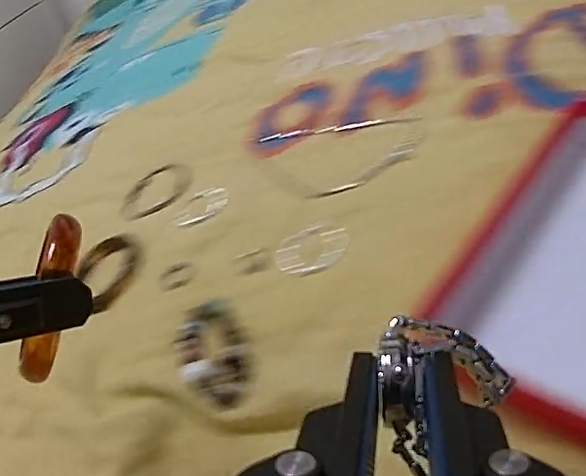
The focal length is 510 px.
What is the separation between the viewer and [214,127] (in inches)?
20.81

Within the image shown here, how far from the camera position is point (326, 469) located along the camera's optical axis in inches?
3.15

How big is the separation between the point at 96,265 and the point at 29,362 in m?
0.258

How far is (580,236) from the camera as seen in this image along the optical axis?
0.842 feet

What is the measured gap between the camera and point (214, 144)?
1.642ft

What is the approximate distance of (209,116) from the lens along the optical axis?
556 mm

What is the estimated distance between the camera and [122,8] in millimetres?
1436

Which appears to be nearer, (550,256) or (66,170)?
(550,256)

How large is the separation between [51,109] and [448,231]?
2.950ft

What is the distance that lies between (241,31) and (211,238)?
1.724ft

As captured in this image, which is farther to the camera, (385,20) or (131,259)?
(385,20)

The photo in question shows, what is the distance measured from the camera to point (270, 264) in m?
0.344

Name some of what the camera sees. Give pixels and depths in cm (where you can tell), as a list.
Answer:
- yellow bedspread (99, 470): 26.9 cm
- metal watch (394, 363): 11.4 cm
- beaded bracelet (214, 352)

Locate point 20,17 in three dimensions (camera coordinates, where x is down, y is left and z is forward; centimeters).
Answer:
(-87.8, 117.7, 172.5)

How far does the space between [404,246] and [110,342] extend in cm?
22.2

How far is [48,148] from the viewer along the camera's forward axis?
29.38 inches

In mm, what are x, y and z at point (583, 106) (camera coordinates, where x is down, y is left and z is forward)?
(-89, -188, 284)

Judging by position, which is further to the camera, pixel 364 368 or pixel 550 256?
pixel 550 256
